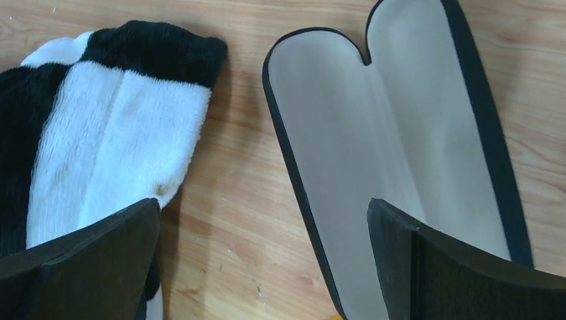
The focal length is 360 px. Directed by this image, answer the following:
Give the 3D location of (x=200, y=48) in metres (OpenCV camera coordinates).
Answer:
(-0.051, -0.070, 0.223)

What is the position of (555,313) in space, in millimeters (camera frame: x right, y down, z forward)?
(38, 22, 50)

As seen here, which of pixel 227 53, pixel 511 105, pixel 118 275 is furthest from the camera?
pixel 227 53

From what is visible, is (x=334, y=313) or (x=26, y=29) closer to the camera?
(x=334, y=313)

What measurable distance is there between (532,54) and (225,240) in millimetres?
219

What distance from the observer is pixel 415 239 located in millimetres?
101

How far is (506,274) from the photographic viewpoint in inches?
2.87

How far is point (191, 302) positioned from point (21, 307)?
0.249m

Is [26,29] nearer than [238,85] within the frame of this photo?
No

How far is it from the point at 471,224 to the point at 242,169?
0.144 metres

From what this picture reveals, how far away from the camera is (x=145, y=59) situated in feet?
0.695

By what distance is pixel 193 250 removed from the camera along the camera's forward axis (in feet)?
0.938

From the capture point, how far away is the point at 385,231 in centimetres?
12.8

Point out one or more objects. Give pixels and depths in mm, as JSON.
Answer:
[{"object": "black case", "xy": [394, 129], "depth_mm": 201}]

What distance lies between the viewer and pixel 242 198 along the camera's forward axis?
256mm

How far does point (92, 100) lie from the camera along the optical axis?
19.4 centimetres

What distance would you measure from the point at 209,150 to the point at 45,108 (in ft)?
0.345

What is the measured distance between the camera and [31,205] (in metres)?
0.181
